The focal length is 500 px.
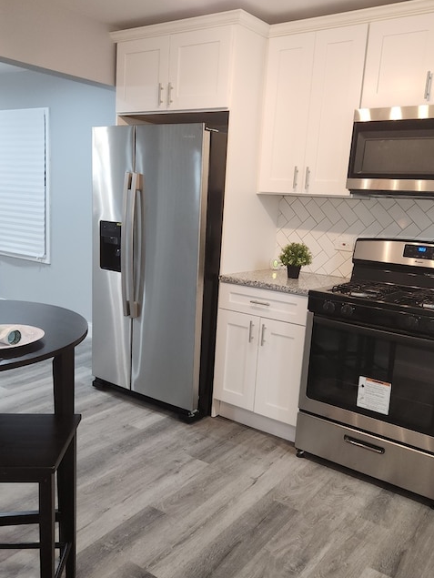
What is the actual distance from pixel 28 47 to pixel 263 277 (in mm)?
1920

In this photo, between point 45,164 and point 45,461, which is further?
point 45,164

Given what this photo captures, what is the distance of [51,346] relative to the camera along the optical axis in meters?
1.45

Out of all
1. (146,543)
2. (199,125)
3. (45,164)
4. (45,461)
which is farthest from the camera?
(45,164)

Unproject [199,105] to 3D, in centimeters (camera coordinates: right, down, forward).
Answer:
(-10, -110, 299)

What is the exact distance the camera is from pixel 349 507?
235 cm

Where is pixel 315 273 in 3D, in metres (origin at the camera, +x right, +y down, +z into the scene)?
(0.65, -0.10, 3.30)

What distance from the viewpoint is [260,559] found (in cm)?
199

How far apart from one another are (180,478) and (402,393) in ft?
3.81

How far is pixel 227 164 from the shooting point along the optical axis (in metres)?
2.95

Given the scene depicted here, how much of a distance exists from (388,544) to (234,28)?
269 cm

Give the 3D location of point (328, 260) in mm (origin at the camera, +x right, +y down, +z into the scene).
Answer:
(727, -184, 3248)

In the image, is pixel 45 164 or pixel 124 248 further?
pixel 45 164

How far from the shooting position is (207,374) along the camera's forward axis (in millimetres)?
3180

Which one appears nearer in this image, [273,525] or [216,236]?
[273,525]

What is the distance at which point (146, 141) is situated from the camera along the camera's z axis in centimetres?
297

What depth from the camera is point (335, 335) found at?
2584 millimetres

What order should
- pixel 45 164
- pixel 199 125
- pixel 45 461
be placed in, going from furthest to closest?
1. pixel 45 164
2. pixel 199 125
3. pixel 45 461

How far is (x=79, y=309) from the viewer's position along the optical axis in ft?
15.4

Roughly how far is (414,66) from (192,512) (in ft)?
7.95

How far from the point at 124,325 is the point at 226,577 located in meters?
1.77

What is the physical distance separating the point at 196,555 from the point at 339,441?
100 cm

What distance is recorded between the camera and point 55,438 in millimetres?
1529
